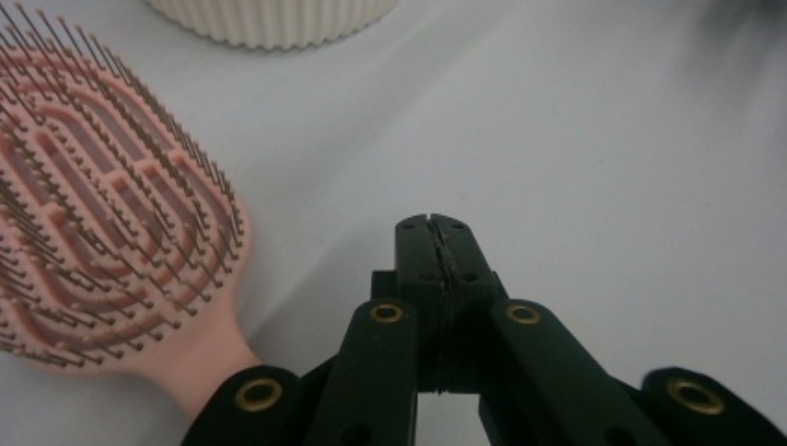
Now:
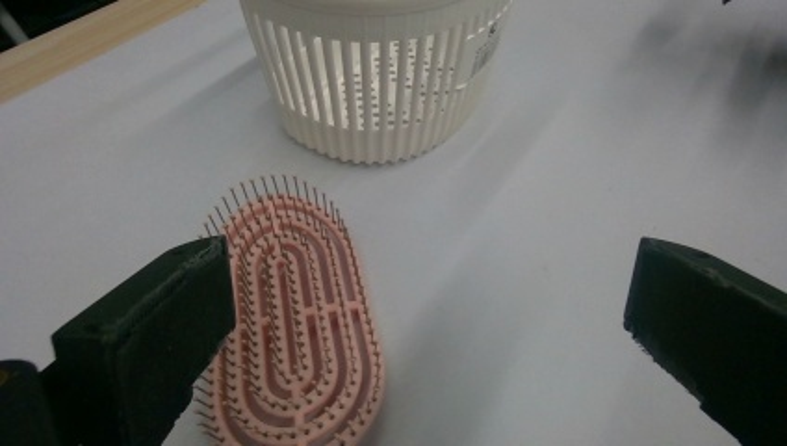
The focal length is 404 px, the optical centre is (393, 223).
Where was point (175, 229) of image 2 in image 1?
out of view
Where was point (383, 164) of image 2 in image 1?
[271, 50]
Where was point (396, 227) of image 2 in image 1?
[276, 132]
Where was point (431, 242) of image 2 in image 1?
[320, 154]
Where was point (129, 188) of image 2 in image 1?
out of view
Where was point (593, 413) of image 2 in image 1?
hidden
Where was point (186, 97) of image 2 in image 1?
out of view
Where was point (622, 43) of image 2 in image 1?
out of view
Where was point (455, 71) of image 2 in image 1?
out of view
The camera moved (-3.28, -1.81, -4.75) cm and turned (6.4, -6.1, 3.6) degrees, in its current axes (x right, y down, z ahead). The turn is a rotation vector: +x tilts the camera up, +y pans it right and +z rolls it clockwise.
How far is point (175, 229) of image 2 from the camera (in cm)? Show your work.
Same point in image 1: out of view, so can't triangulate
Depth ≈ 21.0 cm
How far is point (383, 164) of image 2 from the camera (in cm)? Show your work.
Same point in image 1: (271, 50)
Lens distortion: small
Without the rotation = (271, 50) rotated by (-6.4, 6.1, -3.6) degrees = (312, 111)
Shift in x = 312 - 383 = -71 px
Pixels from centre = 312 - 393 = -81 px
Depth = (focal length × move right - pixels from centre × move ahead) / shift = (404 × (-3.28) - (-81) × (-4.75)) / (-71) = (-1325.12 - 384.75) / (-71) = -1709.87 / (-71) = 24.1 cm
